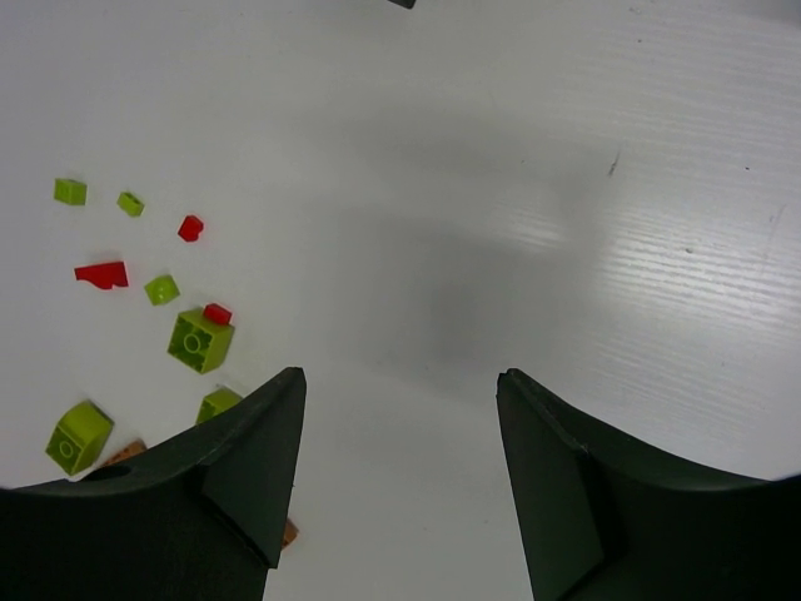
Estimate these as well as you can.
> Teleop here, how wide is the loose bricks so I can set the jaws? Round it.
4 cm
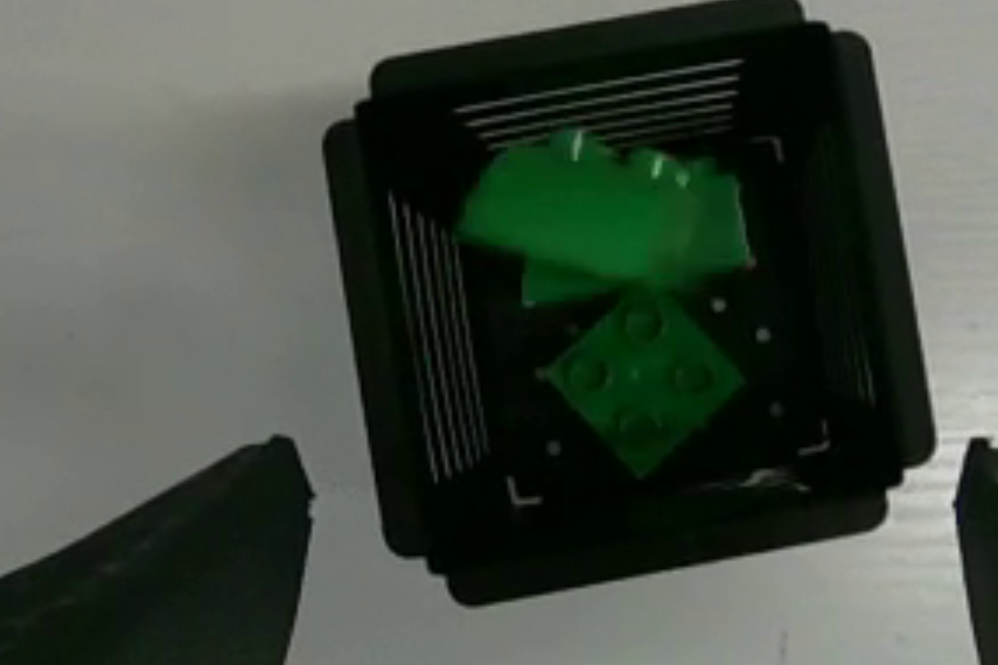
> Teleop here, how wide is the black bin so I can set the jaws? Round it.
9 cm
